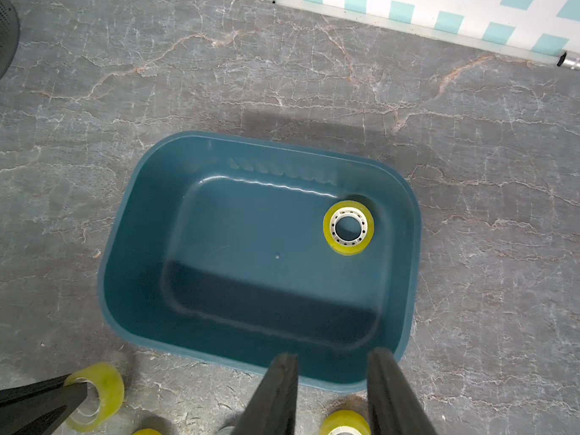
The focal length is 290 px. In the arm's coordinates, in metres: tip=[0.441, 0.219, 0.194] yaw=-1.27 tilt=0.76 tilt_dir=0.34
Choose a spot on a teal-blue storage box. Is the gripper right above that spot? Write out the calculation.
Teal-blue storage box: pixel (142, 239)
Where the gripper would land: (340, 333)
Error right in the image ≈ -0.181 m
Error up in the image ≈ 0.075 m
Image right, in the arm's axes = (cos(yaw), sin(yaw)) = (cos(-1.27), sin(-1.27)) = (0.296, -0.955)
Image up, in the arm's axes = (-sin(yaw), cos(yaw)) = (0.955, 0.296)
Move = error right × image right + error up × image up = -0.181 × (0.296, -0.955) + 0.075 × (0.955, 0.296) = (0.018, 0.195) m
Goal = tip + move = (0.441, 0.219) + (0.018, 0.195) = (0.459, 0.414) m
Distance to move = √(0.018² + 0.195²) = 0.196 m
Lined up (within 0.02 m)? 0.196 ≥ 0.02, so no
